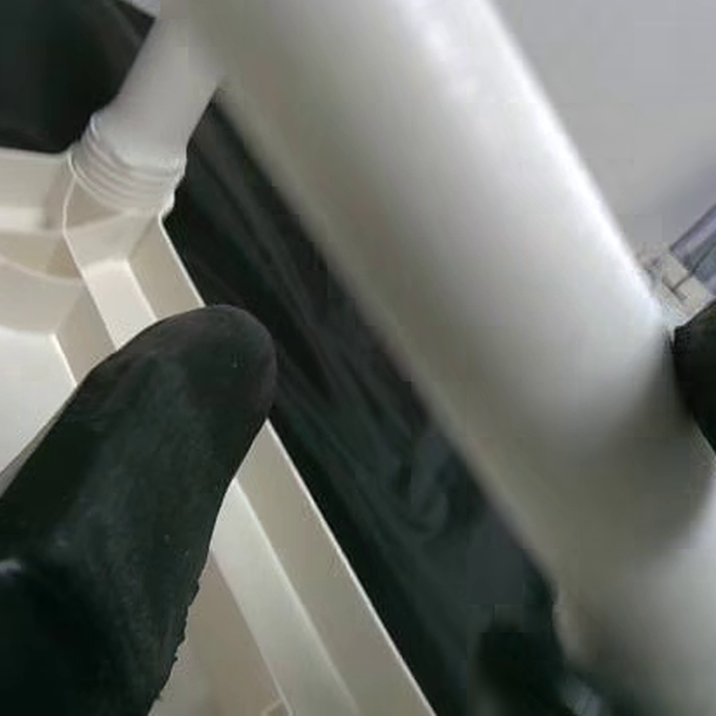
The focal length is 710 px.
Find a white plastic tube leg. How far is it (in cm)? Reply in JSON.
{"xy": [394, 110], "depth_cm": 7.8}
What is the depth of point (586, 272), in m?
0.09
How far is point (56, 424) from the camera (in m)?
0.07
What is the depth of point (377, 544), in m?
0.35
